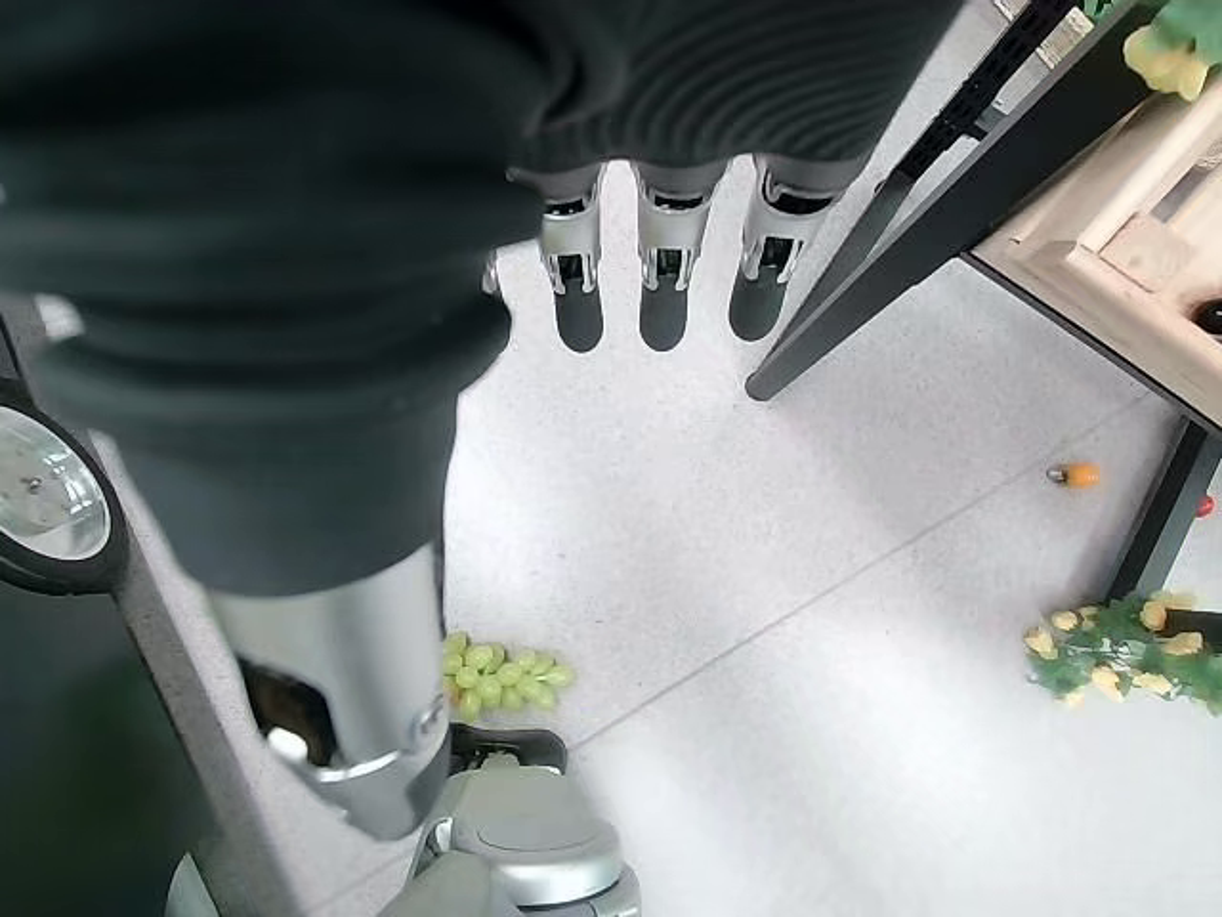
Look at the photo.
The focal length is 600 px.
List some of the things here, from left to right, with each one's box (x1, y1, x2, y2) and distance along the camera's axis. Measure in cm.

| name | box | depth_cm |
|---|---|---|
| black wheel | [0, 382, 128, 594] | 52.9 |
| green grape bunch | [443, 632, 575, 722] | 56.5 |
| black wheel | [556, 277, 603, 353] | 18.1 |
| black wheel | [640, 275, 687, 352] | 18.3 |
| black wheel | [729, 266, 787, 342] | 16.4 |
| black metal rack | [747, 0, 1222, 598] | 26.3 |
| wooden crate | [976, 78, 1222, 424] | 21.5 |

